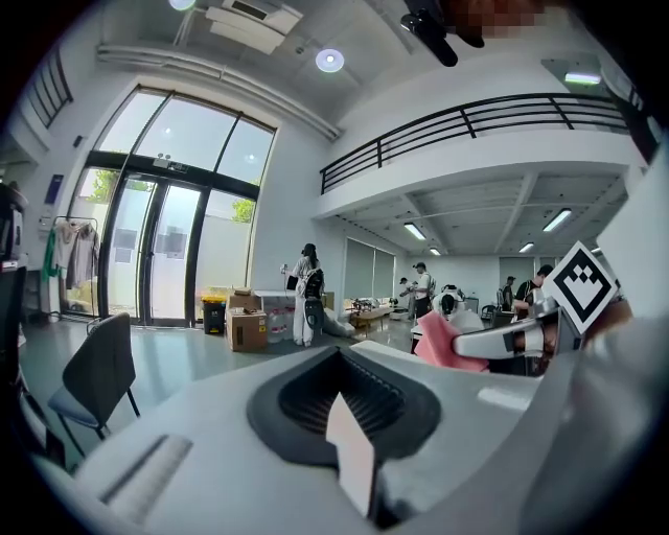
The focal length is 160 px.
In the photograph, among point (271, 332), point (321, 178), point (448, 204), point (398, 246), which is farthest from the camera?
point (398, 246)

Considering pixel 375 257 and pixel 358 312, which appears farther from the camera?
pixel 375 257

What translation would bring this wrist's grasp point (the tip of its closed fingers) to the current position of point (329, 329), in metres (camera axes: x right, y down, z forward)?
(-0.127, 1.028, 2.637)

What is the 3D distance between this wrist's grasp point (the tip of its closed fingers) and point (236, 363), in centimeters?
196.1

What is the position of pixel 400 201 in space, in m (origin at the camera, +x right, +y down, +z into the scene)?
(1.140, -1.220, 2.553)

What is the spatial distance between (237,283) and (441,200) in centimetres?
384.9

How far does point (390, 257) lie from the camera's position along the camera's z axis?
5460mm

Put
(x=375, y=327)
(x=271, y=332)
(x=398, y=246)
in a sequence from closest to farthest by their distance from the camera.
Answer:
(x=271, y=332) → (x=375, y=327) → (x=398, y=246)

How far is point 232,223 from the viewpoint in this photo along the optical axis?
2.411m

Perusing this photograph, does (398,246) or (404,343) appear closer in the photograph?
(404,343)

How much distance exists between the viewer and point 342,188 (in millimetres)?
2617

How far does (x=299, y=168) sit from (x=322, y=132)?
4.035ft

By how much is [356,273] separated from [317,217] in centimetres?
188.7

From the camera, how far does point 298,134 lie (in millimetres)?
2890

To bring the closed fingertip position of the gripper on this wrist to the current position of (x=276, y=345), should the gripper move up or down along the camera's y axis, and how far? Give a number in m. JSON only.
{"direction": "down", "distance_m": 1.000}

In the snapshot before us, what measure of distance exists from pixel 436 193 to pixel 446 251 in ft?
11.525

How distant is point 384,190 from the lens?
205.2cm

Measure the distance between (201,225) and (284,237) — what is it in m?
1.457

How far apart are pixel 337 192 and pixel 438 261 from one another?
4.615 metres

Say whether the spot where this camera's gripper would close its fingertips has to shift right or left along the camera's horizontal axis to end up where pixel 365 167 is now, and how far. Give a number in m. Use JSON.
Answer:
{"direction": "right", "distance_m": 0.507}

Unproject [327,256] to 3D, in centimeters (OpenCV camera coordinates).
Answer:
(-19.6, -30.3, 355.1)

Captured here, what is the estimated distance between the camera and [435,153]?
5.029ft

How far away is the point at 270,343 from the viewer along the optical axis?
202.8 cm

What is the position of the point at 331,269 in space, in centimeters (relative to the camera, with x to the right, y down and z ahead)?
(-10.4, -1.9, 364.0)

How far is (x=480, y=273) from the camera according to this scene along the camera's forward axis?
423.1 centimetres

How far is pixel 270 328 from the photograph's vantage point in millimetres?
2045

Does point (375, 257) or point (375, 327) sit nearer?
point (375, 327)
